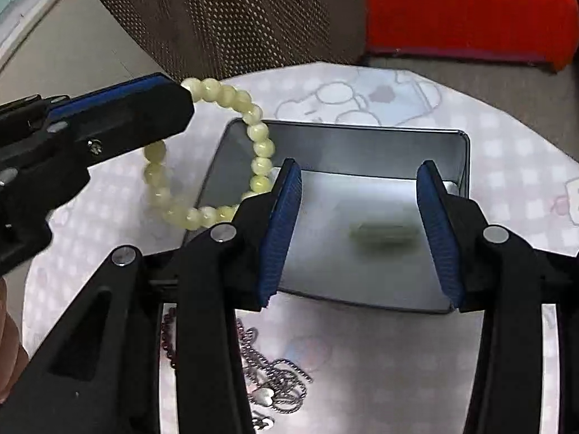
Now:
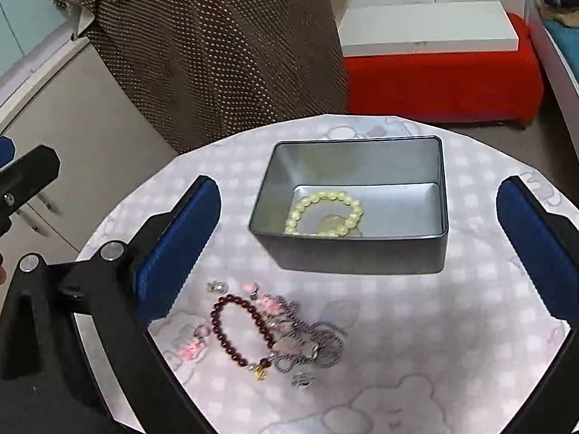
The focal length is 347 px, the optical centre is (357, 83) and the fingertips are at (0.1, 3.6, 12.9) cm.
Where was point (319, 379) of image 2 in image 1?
[276, 425]
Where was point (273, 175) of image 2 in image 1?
[229, 160]
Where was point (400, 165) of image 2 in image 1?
[408, 156]
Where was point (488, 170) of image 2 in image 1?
[529, 167]
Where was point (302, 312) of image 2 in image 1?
[260, 343]
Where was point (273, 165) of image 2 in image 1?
[227, 145]
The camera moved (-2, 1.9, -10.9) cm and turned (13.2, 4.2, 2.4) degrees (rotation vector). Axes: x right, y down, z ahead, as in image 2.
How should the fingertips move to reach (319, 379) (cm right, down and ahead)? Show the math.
Match in image 1: (276, 425)
Lens distortion: too large to triangulate
Estimated depth ≈ 18.3 cm
Right of the camera ≈ -2.8 cm
Down from the camera ≈ 21.8 cm
From the fingertips = (right, down, depth) - fingertips = (-2.8, 21.8, 18.3) - (0.1, 3.6, 12.9) = (-2.9, 18.2, 5.4) cm
Is that point where the fingertips would close? no
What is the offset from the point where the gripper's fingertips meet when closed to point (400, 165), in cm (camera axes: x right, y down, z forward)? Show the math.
Match in image 1: (408, 156)
Lens distortion: small
With the camera's turn undone = (408, 156) rotated by (-13.2, -4.2, -2.4) degrees = (390, 242)
Parallax in y = 242 - 165 = 77 px
Pixels from centre = 242 - 83 = 159 px
Depth = (focal length · move down - pixels from centre · move ahead) / parallax = (347 · 1.9 - 159 · (-10.9)) / 77 = (659.3 - (-1733.1)) / 77 = 2392.4 / 77 = 31.1 cm
Right of the camera ≈ 4.0 cm
Down from the camera ≈ 7.6 cm
From the fingertips = (right, down, depth) - fingertips = (4.0, 7.6, 31.1) - (0.1, 3.6, 12.9) = (3.9, 4.0, 18.2) cm
Is that point where the fingertips would close? no
